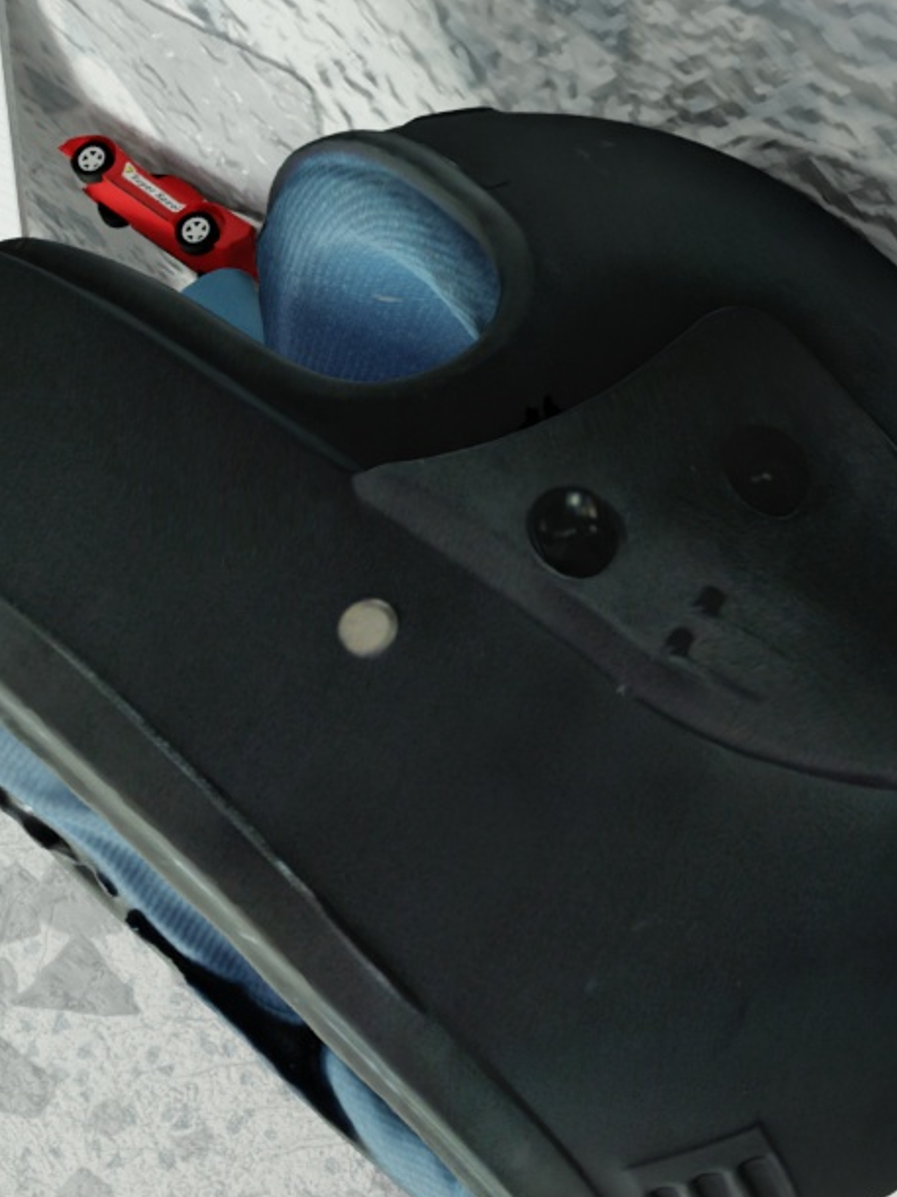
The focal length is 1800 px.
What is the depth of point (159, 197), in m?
0.67
